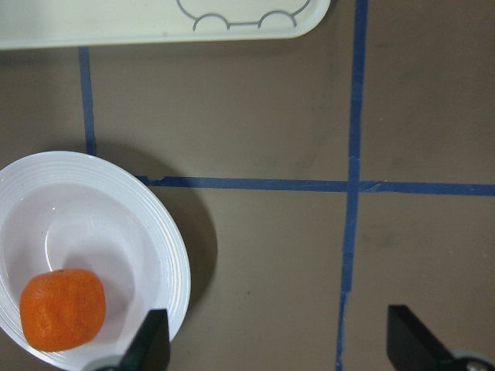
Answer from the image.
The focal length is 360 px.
What's the distance to the orange at pixel 63,301 from the camera position, in mm? Return JSON.
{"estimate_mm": 316}
How far must the end effector move forward until its tips are level with the plate at pixel 76,212, in mm? Return JSON.
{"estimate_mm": 189}
vertical gripper-frame offset to the plate at pixel 76,212, in mm? Return JSON. Count up as positive.
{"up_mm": 11}
Where does the plate at pixel 76,212 sit laterally compared with the fingertips, in mm? Return JSON. Positive means right.
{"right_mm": -179}
How far sideways must you move the gripper to be aligned with the orange at pixel 63,301, in mm? Return JSON. Positive means right.
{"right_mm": -176}
